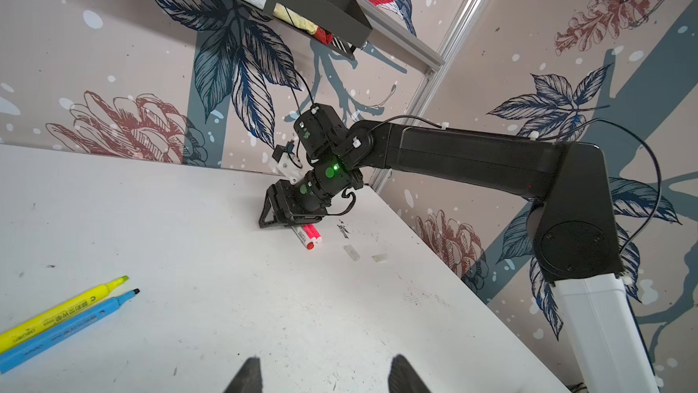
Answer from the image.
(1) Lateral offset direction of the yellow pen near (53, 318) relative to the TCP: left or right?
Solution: Left.
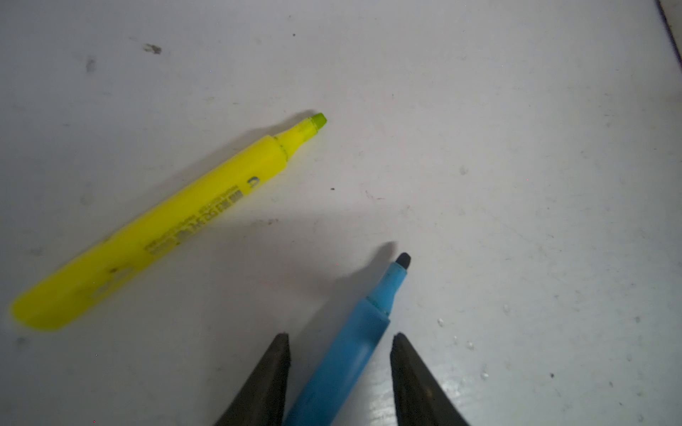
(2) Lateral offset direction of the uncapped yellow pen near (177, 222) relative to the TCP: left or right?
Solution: Left.
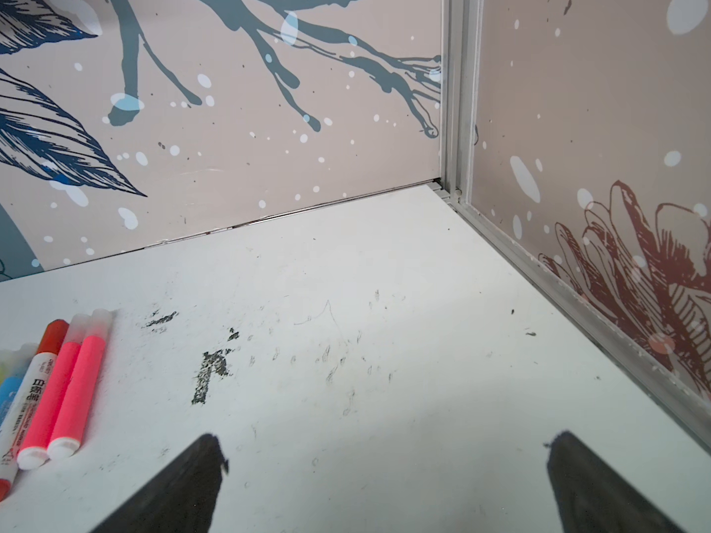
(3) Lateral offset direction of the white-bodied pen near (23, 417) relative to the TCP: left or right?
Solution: Left.
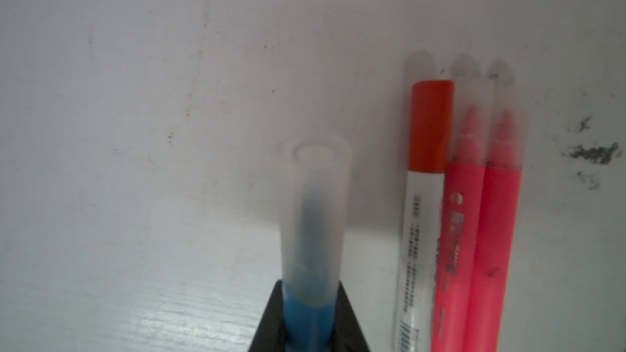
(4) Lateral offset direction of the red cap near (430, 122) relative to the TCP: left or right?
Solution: Right.
